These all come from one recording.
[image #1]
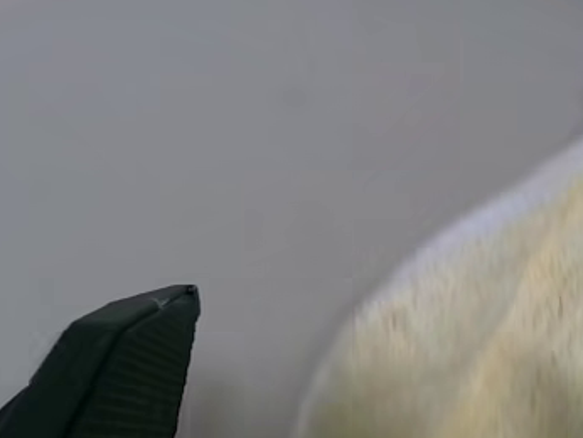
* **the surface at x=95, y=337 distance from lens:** 76 mm
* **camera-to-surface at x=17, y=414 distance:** 66 mm
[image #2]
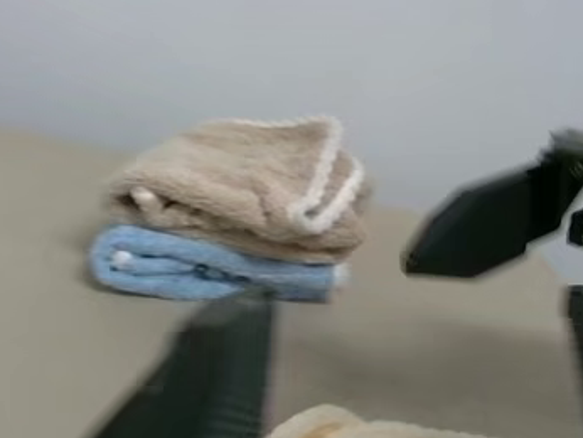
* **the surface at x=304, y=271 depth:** 431 mm
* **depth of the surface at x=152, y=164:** 418 mm
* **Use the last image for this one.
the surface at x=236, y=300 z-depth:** 96 mm
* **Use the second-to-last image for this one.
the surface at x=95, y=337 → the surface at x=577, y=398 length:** 103 mm
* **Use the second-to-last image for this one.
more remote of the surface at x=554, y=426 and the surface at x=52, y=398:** the surface at x=554, y=426
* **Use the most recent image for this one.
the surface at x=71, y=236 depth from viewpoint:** 484 mm
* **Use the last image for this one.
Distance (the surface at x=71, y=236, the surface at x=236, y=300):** 414 mm
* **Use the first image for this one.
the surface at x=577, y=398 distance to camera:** 134 mm
